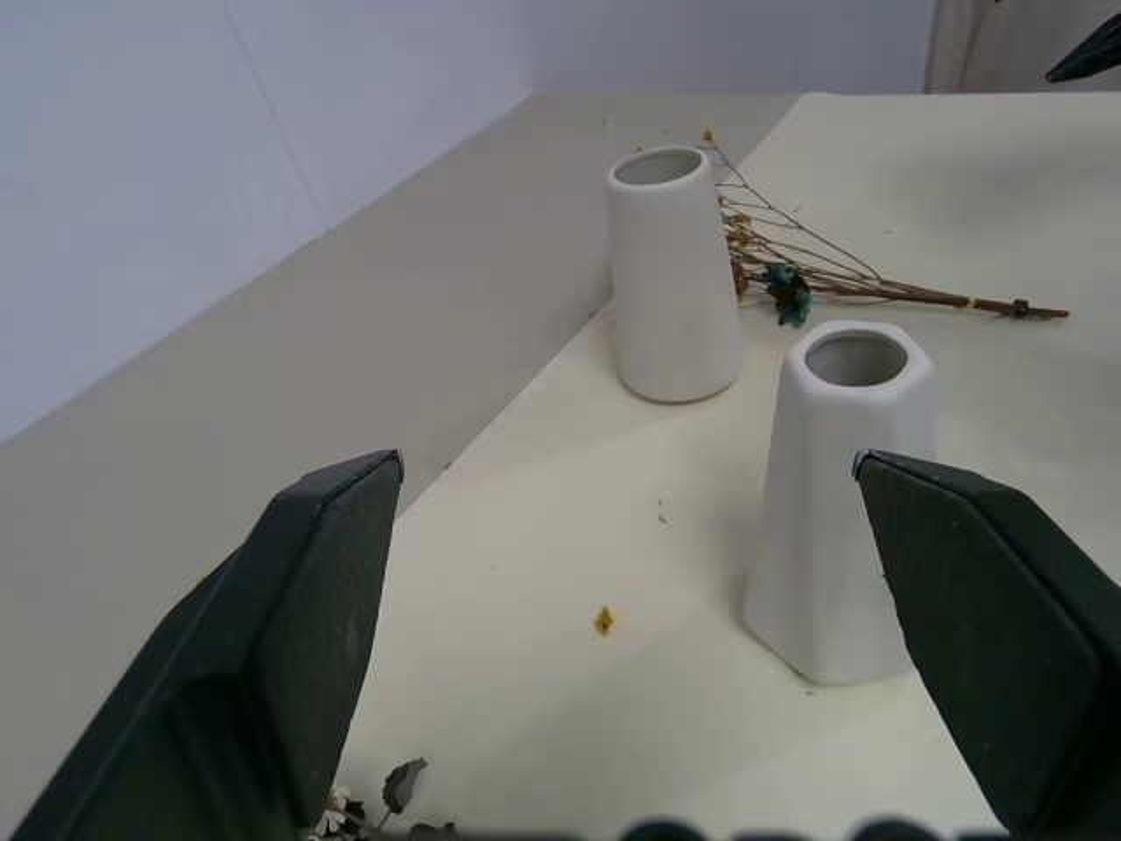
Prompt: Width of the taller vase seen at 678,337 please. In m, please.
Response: About 0.067 m

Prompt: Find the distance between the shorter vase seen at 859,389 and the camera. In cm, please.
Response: About 20.3 cm

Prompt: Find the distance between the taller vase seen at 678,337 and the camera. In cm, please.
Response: About 39.7 cm

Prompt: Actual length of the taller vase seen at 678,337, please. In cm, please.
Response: About 14.7 cm

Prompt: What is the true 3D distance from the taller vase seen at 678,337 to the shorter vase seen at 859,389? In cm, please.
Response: About 19.9 cm

